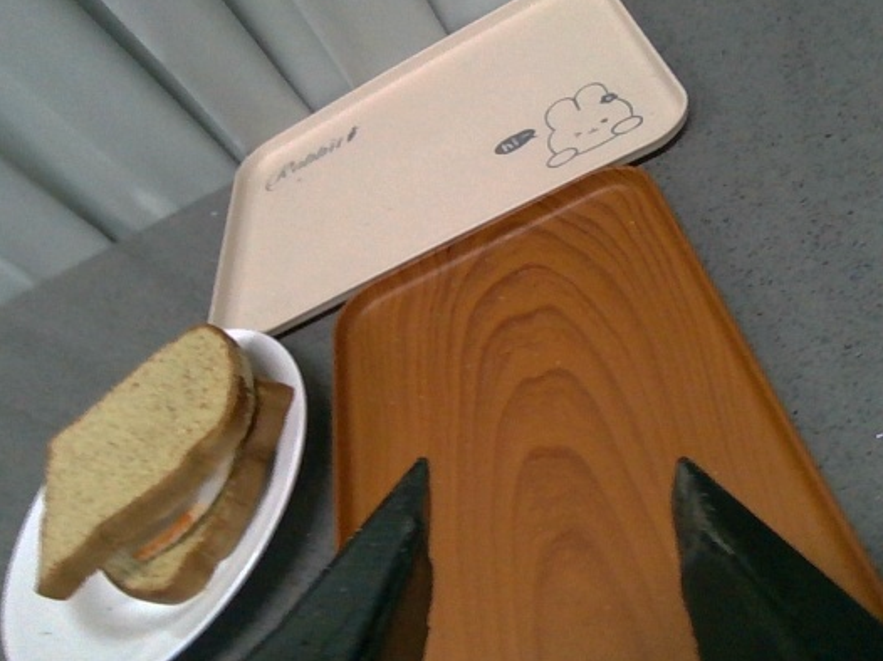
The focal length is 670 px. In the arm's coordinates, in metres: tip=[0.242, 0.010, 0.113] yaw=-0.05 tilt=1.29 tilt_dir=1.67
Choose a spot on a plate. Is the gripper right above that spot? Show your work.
Plate: at (54, 643)
Spot straight below the gripper: below the picture
Error right in the picture ≈ -0.352 m
Error up in the picture ≈ 0.058 m
Picture right, in the arm's axes = (cos(yaw), sin(yaw)) = (cos(-0.05), sin(-0.05)) = (0.999, -0.050)
Picture up, in the arm's axes = (-sin(yaw), cos(yaw)) = (0.050, 0.999)
Move = error right × picture right + error up × picture up = -0.352 × (0.999, -0.050) + 0.058 × (0.050, 0.999) = (-0.349, 0.076) m
New position = tip + move = (0.242, 0.010) + (-0.349, 0.076) = (-0.107, 0.086) m
Distance to move = √((-0.349)² + 0.076²) = 0.357 m
Lined up (within 0.02 m)? 0.357 ≥ 0.02, so no
